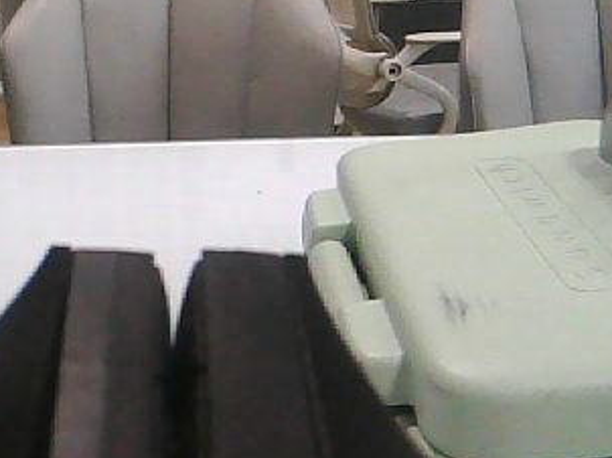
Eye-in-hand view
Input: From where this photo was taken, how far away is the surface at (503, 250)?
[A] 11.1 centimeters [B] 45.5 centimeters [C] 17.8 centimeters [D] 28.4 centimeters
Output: [B]
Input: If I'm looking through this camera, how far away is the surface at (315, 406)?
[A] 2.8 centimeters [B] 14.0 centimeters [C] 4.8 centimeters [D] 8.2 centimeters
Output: [D]
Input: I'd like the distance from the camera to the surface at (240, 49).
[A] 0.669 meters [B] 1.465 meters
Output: [B]
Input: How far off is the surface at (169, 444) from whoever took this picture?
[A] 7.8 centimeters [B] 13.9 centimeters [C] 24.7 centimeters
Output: [A]
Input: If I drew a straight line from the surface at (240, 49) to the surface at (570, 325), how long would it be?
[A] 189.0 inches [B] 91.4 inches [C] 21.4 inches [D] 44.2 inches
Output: [D]
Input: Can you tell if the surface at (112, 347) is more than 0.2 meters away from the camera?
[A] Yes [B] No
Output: [B]
